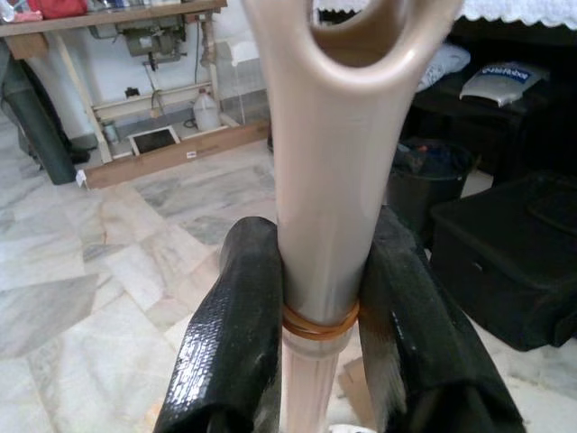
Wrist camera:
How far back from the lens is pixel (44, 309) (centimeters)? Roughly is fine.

112 cm

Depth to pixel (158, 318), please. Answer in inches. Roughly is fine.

42 in

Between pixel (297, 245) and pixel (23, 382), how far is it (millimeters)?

1176 mm

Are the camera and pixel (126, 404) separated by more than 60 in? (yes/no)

No

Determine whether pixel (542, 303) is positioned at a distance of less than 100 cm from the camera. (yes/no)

Yes

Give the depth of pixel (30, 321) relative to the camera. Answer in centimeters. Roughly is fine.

109 cm

